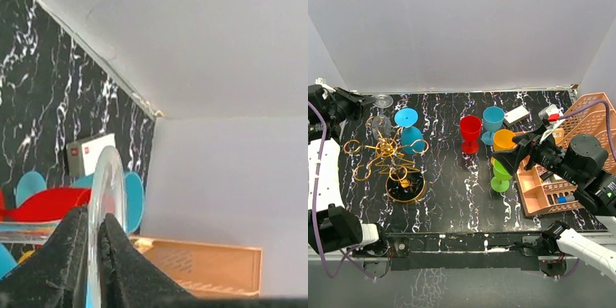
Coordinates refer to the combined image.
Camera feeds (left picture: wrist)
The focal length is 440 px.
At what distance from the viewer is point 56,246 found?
0.338 feet

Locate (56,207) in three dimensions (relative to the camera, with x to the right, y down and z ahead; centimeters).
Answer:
(-10.5, 5.8, 46.5)

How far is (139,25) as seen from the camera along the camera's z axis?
0.76 meters

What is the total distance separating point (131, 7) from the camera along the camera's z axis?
0.71 meters

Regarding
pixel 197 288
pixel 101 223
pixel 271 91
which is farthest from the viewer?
pixel 271 91

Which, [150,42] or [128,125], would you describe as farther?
[128,125]

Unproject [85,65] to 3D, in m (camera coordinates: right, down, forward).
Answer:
(-0.124, -0.160, 0.789)

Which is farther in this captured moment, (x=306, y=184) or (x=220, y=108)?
(x=220, y=108)

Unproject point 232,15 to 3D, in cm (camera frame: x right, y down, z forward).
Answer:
(12.2, -21.9, 71.8)

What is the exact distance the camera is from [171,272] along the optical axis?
91.8 cm

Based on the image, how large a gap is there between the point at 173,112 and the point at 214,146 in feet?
0.43

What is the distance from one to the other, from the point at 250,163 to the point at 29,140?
565mm

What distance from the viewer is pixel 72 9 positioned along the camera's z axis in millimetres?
716

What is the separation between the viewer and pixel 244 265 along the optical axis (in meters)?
0.87

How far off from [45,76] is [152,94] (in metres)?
0.38

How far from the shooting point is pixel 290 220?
0.95 metres

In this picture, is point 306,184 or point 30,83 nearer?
point 30,83

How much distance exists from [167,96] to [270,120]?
24.4 cm

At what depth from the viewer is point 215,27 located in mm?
755

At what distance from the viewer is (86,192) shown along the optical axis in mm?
478

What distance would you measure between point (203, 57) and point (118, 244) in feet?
2.54

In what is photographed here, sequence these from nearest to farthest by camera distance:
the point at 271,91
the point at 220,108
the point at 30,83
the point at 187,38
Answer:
the point at 30,83 → the point at 187,38 → the point at 271,91 → the point at 220,108

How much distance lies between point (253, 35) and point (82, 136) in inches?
13.32
